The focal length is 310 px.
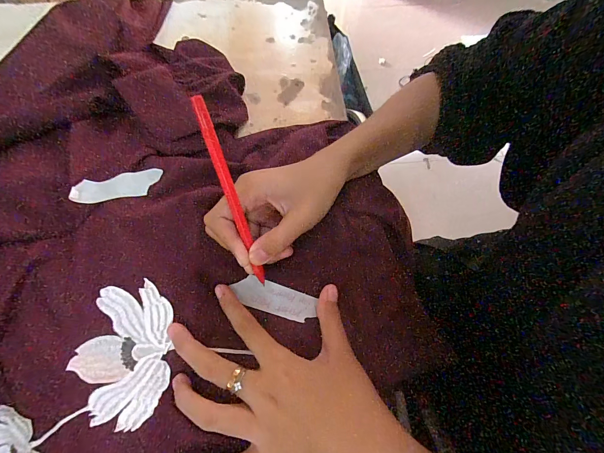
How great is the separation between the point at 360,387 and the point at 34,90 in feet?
1.341

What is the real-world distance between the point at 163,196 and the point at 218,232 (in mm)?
80

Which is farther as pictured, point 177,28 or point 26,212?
point 177,28

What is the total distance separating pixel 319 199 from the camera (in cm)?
24.4

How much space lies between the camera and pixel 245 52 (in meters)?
0.413

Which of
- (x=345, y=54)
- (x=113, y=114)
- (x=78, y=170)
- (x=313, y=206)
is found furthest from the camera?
(x=345, y=54)

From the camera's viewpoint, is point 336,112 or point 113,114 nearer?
point 113,114

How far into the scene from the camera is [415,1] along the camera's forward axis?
6.526ft

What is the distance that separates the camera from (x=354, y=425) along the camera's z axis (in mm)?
177

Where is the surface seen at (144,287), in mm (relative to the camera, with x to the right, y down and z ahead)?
(-116, 45, 231)

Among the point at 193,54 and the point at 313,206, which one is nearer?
the point at 313,206

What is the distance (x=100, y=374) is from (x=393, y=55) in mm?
2242

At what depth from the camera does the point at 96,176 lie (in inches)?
10.71

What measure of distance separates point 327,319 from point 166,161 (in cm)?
19.5

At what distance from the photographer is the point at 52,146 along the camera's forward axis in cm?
28.8

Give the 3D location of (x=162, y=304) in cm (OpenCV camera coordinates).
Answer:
(-10.2, 5.7, 22.9)

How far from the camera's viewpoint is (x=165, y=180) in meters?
0.272

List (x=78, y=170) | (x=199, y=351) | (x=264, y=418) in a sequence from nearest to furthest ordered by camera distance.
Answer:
(x=264, y=418)
(x=199, y=351)
(x=78, y=170)

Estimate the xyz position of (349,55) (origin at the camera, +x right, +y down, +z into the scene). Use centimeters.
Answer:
(6.3, -22.8, 41.9)

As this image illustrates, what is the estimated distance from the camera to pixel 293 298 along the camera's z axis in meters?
0.249

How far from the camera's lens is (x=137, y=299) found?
8.98 inches

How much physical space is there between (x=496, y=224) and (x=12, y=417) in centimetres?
70.2

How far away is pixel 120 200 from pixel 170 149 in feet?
0.210
